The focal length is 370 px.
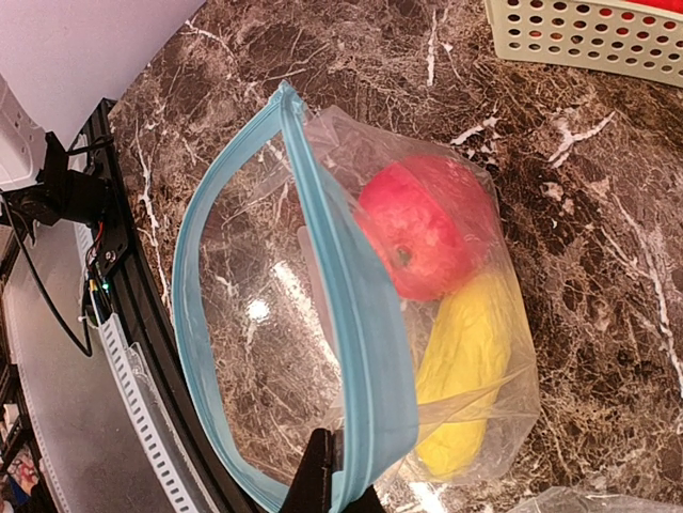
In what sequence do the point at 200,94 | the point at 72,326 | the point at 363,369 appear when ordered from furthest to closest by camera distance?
the point at 72,326, the point at 200,94, the point at 363,369

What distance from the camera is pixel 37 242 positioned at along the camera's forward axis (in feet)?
1.731

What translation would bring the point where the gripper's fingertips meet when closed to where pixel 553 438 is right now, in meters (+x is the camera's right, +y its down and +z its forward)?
(0.144, 0.066, 0.094)

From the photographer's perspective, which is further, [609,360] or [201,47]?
[201,47]

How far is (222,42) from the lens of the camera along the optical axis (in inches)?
14.73

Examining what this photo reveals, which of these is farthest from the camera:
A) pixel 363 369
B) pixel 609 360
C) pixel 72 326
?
pixel 72 326

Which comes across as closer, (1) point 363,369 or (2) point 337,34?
(1) point 363,369

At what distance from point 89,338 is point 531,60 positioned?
56.3 centimetres

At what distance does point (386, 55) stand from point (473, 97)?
8.7 centimetres

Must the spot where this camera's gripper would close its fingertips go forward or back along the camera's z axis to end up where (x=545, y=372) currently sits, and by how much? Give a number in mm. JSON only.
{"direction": "forward", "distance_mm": 105}

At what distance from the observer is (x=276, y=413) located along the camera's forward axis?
10.76 inches

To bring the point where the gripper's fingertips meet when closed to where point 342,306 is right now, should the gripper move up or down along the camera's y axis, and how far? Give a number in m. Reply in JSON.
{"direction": "up", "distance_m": 0.042}

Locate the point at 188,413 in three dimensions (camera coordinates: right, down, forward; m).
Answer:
(-0.138, 0.150, 0.313)

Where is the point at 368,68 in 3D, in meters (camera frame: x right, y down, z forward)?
(0.032, -0.160, 0.283)

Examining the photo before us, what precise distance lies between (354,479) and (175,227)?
1.109 feet

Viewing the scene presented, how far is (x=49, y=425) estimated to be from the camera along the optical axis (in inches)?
17.66

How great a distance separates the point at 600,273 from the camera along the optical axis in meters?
0.191

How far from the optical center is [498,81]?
23.5 cm

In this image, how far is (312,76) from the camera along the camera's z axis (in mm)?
307

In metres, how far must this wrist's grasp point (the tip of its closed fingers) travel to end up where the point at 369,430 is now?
0.029

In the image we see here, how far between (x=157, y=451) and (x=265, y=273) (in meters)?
0.238

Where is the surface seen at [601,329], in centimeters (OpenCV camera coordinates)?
(17.2, 4.6, 18.6)

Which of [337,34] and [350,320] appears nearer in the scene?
[350,320]

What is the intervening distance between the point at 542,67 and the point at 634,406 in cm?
24.9

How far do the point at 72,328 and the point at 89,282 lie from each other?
0.088 meters

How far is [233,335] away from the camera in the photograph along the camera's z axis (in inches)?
11.85

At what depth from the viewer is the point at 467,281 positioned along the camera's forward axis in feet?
0.586
